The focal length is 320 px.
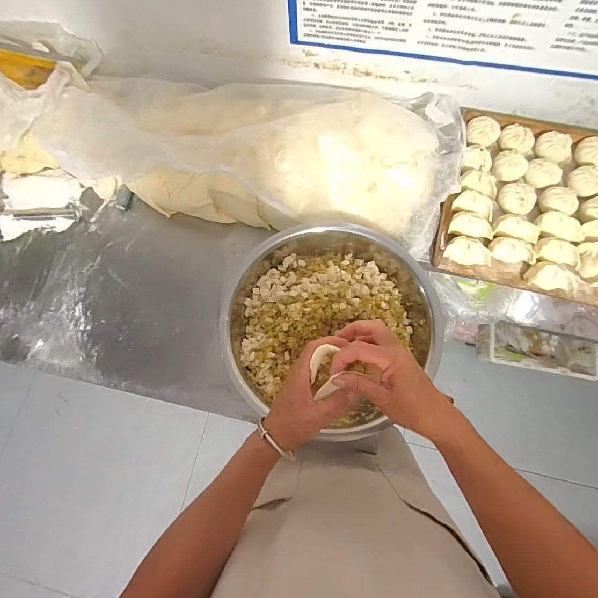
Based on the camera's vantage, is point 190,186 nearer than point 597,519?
Yes

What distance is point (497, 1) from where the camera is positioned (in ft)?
1.932

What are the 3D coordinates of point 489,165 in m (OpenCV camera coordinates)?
(0.417, -0.293, 0.711)

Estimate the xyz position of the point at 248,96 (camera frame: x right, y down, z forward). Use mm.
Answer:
(-118, -468, 751)

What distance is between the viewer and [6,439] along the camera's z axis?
1399 mm

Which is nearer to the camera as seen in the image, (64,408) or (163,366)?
(163,366)

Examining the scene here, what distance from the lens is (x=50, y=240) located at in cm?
78.2

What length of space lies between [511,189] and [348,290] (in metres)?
0.422

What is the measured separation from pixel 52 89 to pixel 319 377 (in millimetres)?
871

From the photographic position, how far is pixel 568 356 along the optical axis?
3.896 feet

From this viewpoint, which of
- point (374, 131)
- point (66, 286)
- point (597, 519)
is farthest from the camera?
point (597, 519)

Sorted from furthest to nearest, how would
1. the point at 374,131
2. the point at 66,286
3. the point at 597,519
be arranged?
the point at 597,519 → the point at 66,286 → the point at 374,131

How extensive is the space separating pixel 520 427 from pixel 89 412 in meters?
1.856

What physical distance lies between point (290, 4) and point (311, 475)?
0.884 metres

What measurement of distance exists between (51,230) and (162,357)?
0.434 metres

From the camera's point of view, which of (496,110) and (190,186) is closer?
(190,186)

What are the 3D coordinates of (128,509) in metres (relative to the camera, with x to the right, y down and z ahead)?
(-0.682, 0.840, 1.296)

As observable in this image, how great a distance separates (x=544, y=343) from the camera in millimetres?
1214

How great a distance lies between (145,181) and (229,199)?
19.7cm

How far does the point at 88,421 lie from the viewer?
1.415 meters

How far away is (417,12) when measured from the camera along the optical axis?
62.9 cm

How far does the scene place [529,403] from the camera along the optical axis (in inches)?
54.76

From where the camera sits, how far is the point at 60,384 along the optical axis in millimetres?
1419
